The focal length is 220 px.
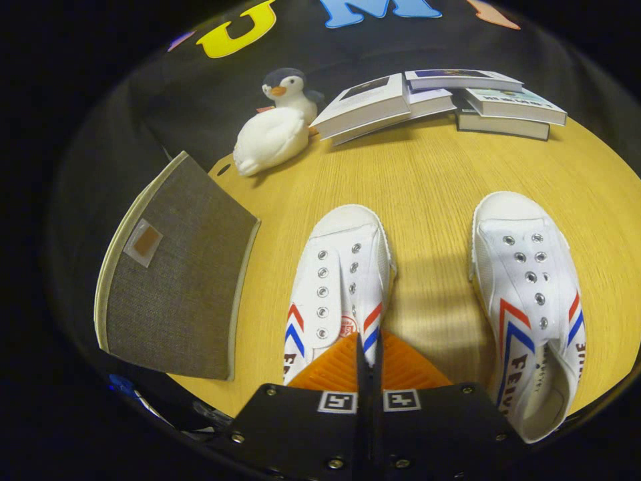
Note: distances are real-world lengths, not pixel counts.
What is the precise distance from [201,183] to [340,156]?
22.6cm

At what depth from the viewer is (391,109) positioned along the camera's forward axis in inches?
10.17

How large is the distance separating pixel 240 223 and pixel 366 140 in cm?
26.0

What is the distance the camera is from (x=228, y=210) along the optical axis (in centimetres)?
28.8

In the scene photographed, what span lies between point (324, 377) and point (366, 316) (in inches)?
2.26

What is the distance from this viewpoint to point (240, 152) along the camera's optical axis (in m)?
0.395

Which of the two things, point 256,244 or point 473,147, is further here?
point 256,244

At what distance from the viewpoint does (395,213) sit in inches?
9.09

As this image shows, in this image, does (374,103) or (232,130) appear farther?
(232,130)

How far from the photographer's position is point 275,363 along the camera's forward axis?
0.670ft

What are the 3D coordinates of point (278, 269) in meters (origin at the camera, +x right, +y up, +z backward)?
(-0.054, -0.041, -0.274)

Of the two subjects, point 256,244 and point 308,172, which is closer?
point 256,244

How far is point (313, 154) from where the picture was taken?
39.6 cm

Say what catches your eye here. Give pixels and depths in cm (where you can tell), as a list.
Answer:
- white plush penguin [276,127]: 36.3 cm
- grey fabric storage box [175,294]
- wooden table [429,180]: 23.2 cm

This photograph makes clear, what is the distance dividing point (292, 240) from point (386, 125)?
10.56 inches

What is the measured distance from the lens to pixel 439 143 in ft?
0.846

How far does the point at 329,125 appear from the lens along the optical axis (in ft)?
1.030

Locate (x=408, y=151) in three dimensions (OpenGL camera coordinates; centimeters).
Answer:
(12.1, 15.3, -27.8)
